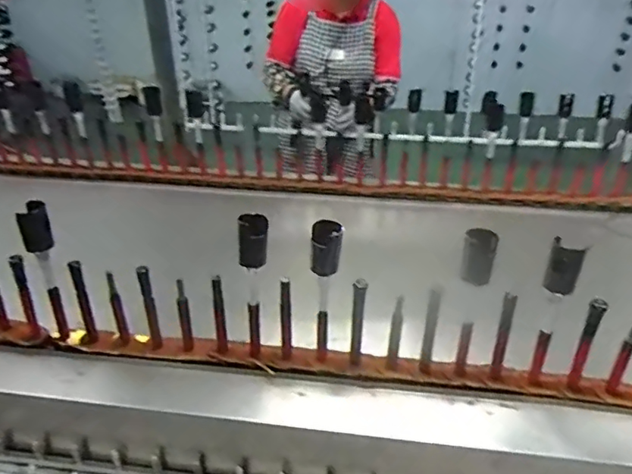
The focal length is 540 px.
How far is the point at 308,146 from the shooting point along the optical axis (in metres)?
1.470

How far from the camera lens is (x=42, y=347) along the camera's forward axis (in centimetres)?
89.7

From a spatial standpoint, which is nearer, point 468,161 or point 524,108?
point 468,161

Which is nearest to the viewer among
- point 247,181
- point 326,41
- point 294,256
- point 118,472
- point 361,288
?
point 361,288

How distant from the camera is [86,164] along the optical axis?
1580 millimetres

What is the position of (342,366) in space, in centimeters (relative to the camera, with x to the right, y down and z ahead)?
(4.0, 19.6, 81.1)

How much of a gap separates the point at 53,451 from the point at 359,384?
503 mm

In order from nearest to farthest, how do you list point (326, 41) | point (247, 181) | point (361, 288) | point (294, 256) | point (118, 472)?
1. point (361, 288)
2. point (118, 472)
3. point (294, 256)
4. point (247, 181)
5. point (326, 41)

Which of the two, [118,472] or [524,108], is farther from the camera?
[524,108]

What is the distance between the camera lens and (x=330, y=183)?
1.407m

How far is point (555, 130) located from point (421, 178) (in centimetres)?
55.3

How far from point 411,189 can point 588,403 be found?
2.451 feet

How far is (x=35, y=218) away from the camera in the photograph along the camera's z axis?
2.567 feet

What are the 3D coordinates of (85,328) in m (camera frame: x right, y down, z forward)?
(-0.380, 0.151, 0.896)

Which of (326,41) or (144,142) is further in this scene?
(326,41)

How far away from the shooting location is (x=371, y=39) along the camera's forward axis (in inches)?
76.38

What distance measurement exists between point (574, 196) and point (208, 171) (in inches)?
37.38

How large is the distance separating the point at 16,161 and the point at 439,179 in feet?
3.966

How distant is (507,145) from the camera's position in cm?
132.3

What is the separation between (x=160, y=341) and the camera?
86.9cm

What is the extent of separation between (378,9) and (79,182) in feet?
3.737

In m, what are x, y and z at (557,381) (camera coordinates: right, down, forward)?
(0.351, 0.210, 0.772)

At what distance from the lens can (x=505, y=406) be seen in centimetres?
76.2
